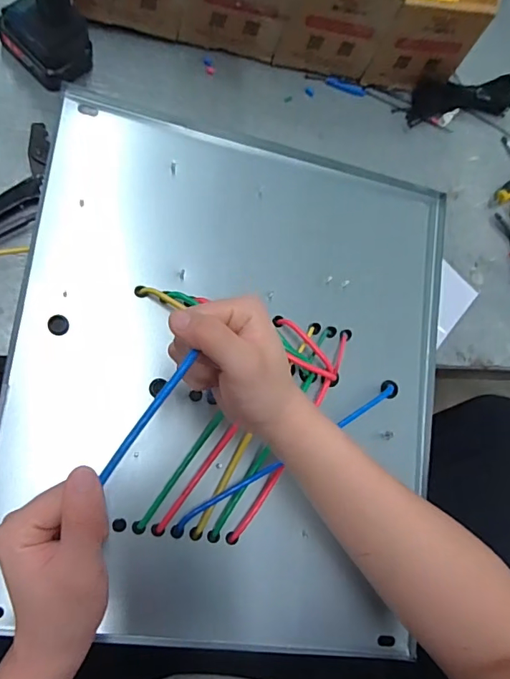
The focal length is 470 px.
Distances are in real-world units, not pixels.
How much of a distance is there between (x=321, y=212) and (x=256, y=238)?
80 mm

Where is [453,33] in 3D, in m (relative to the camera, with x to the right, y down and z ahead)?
(0.245, -0.375, 0.710)

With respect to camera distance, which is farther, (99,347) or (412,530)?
(99,347)

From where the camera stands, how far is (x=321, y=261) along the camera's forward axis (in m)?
0.54

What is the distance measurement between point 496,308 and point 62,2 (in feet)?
2.11

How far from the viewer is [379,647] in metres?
0.44

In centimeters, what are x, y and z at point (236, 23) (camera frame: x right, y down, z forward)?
(-3.2, -37.7, 65.7)

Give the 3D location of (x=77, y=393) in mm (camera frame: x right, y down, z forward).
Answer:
(-171, 55, 424)

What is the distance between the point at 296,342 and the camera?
1.618 ft

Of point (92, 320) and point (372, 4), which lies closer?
point (92, 320)

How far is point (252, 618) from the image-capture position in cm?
40.4

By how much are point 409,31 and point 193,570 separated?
2.318ft

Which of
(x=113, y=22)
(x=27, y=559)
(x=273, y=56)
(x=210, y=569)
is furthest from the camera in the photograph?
(x=273, y=56)

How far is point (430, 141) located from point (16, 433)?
68.2cm

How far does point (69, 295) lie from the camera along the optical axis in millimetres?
438

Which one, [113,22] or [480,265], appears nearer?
[113,22]

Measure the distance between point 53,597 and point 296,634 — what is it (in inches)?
10.51

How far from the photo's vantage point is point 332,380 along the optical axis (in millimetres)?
494

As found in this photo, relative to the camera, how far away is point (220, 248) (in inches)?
20.00

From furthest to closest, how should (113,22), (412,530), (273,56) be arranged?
(273,56), (113,22), (412,530)

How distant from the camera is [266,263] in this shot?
20.41 inches

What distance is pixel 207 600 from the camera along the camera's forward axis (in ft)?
1.31

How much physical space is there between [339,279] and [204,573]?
337 mm
